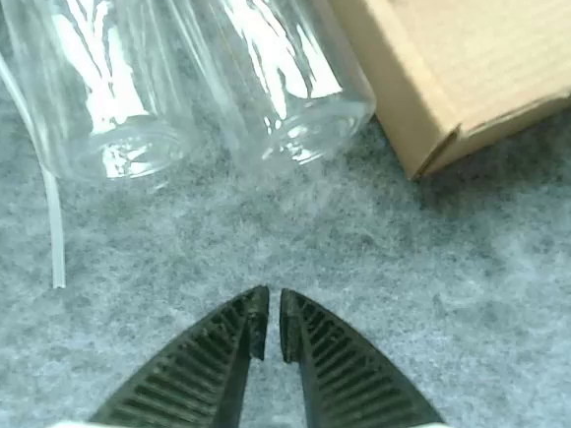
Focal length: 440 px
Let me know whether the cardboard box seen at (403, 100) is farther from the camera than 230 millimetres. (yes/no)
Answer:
no
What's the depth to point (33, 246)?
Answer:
145 millimetres
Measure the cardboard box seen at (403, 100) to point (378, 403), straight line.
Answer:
69 millimetres
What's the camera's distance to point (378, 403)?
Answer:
85 millimetres
